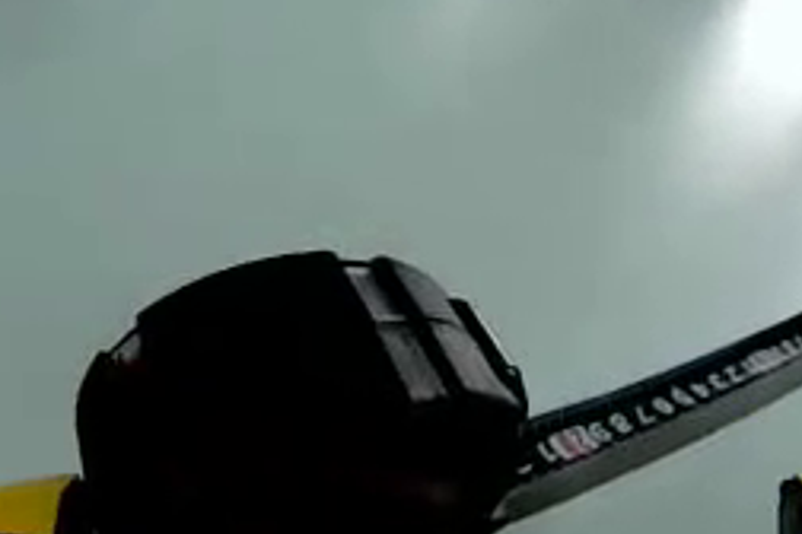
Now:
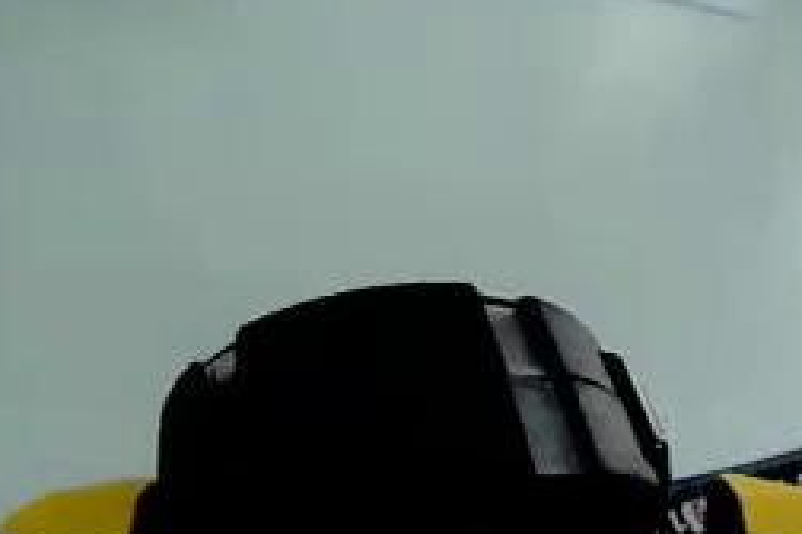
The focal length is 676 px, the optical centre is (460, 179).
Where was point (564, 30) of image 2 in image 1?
[389, 15]
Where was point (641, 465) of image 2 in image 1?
[497, 387]
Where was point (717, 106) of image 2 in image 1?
[542, 75]
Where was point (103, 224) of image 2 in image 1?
out of view
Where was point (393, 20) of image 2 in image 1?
[225, 21]
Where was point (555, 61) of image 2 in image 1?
[383, 47]
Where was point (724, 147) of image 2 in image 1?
[551, 113]
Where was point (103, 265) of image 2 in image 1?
out of view
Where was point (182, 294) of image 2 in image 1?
[66, 303]
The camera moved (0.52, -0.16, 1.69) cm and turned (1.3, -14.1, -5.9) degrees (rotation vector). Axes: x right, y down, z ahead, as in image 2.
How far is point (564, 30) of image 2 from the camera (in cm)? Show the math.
Same point in image 1: (389, 15)
Lens distortion: small
With the camera's turn undone = (389, 15) rotated by (-1.3, 14.1, 5.9) degrees = (573, 32)
Parallax in x = 573 − 564 = 9 px, too small to triangulate
Estimated depth ≈ 42.1 cm
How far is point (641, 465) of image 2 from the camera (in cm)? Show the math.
Same point in image 1: (497, 387)
Lens distortion: too large to triangulate
Estimated depth ≈ 8.5 cm
